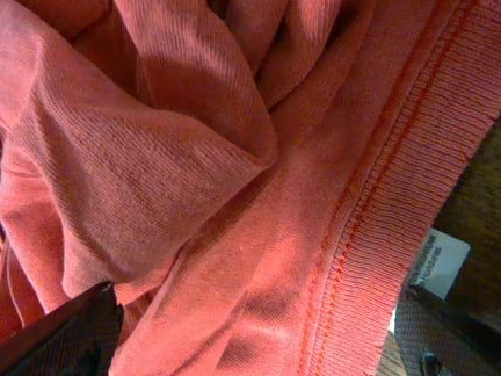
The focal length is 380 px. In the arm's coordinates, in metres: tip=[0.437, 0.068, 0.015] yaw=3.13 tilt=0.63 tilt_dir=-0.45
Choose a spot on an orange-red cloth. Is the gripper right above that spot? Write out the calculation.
Orange-red cloth: at (188, 125)
Where the gripper would land: (297, 272)
Gap right in the picture: about -0.008 m
Gap up in the picture: about 0.045 m
Picture right, in the arm's axes = (cos(yaw), sin(yaw)) = (cos(3.13), sin(3.13)) = (-1.000, 0.012)
Picture up, in the arm's axes = (-sin(yaw), cos(yaw)) = (-0.012, -1.000)
Move = gap right * picture right + gap up * picture up = -0.008 * (-1.000, 0.012) + 0.045 * (-0.012, -1.000) = (0.007, -0.045) m
Goal = tip + move = (0.437, 0.068) + (0.007, -0.045) = (0.444, 0.023) m
Length of the move = sqrt(0.007^2 + (-0.045)^2) = 0.046 m
Lined up (within 0.02 m)? 0.046 >= 0.02, so no
